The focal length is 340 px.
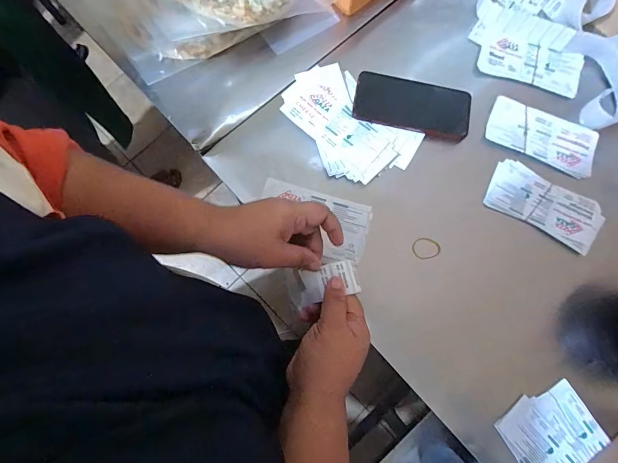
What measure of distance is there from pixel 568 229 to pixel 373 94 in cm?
32.6

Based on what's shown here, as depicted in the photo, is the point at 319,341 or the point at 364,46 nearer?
the point at 319,341

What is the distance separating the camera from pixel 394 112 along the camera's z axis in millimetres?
490

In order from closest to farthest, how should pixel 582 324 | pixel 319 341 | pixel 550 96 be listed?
pixel 319 341, pixel 582 324, pixel 550 96

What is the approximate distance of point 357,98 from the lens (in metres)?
0.495

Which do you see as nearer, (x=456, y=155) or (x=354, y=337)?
(x=354, y=337)

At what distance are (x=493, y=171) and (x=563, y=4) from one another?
0.897 feet

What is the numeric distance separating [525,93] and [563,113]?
6.2cm

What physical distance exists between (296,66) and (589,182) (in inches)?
19.44

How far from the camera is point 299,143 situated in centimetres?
48.1

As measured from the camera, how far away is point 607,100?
485mm

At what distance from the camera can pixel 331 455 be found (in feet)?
0.893

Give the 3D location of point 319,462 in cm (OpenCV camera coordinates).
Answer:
(0.8, 18.3, 27.1)

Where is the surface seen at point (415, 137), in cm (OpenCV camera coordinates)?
(15.1, -13.3, 48.4)

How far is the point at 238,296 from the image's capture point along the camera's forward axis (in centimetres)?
35.3

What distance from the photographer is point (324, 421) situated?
0.283 m

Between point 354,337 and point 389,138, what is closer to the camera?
point 354,337

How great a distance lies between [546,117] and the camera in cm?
49.8

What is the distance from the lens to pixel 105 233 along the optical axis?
256mm

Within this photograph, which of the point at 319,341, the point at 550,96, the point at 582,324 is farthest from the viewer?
the point at 550,96

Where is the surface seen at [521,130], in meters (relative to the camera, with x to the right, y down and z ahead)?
(0.307, -0.146, 0.492)

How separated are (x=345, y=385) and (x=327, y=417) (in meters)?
0.031

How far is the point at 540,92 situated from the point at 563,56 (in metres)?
0.068
